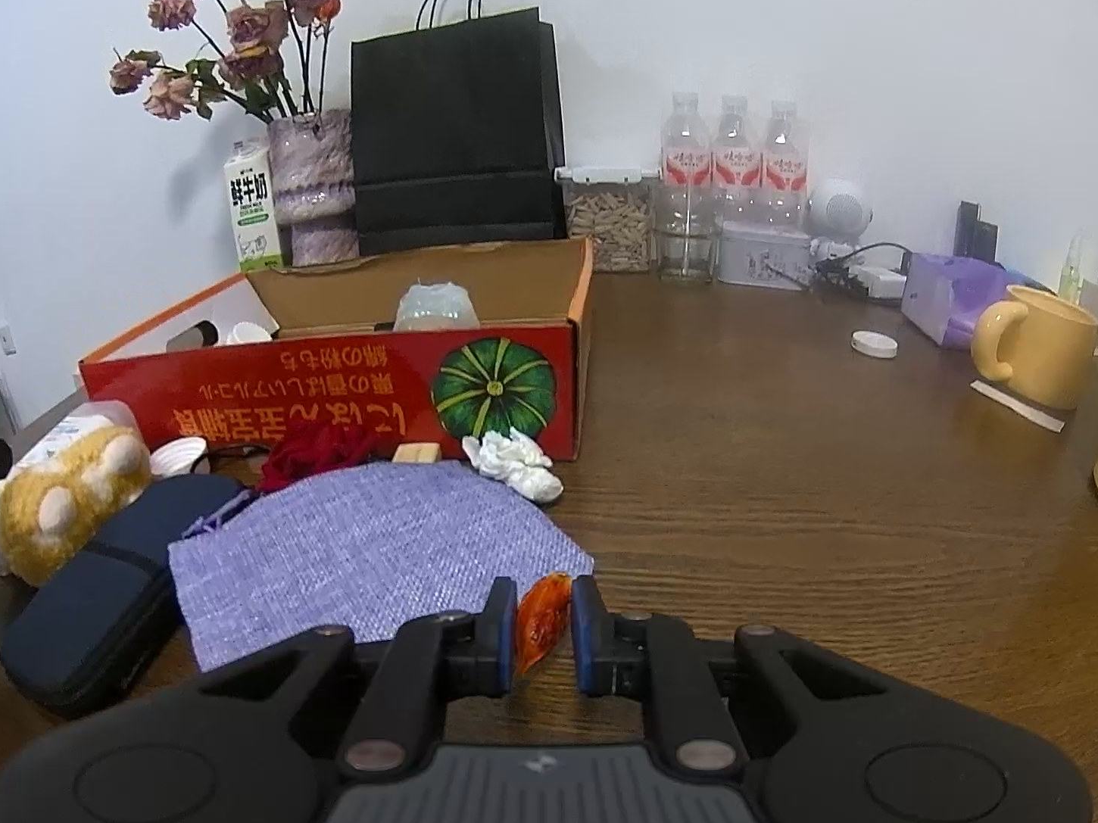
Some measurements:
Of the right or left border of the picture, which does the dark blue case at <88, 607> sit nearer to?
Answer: Left.
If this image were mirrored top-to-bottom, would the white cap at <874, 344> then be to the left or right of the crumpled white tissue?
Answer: Right.
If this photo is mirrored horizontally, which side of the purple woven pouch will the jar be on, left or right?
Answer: Left.
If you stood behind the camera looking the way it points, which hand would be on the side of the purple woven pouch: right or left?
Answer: Left.
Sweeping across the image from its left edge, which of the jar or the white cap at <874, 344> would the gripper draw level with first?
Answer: The jar.
